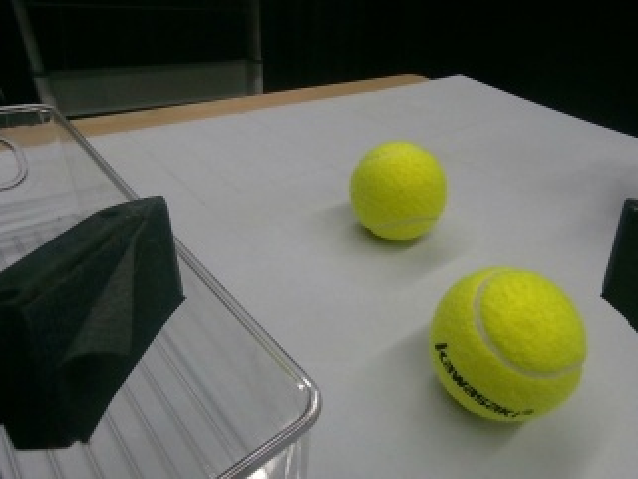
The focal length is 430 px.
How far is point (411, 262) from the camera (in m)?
0.288
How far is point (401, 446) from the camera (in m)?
0.181
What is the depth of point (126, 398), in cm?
18.4
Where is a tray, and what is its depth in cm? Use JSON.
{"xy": [212, 414], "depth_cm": 18.3}
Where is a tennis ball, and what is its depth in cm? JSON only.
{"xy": [505, 334], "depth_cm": 16.3}
